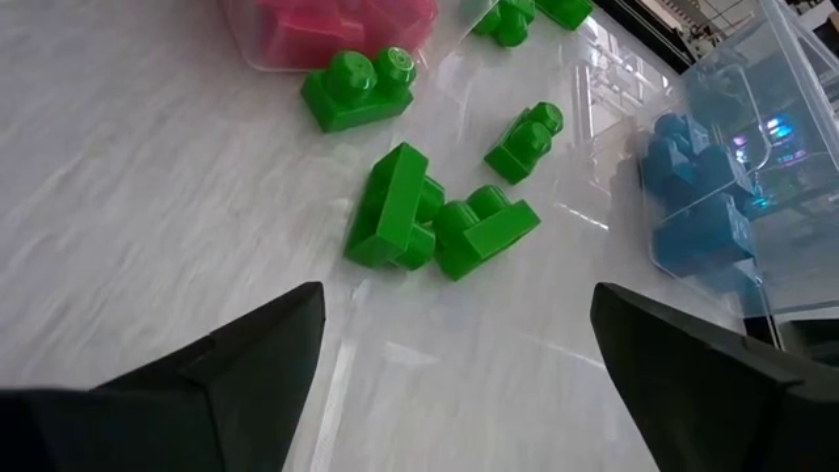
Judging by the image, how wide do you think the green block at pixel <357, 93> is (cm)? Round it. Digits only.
4

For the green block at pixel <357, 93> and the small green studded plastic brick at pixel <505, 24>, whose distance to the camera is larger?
small green studded plastic brick

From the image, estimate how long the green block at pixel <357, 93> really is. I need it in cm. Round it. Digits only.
7

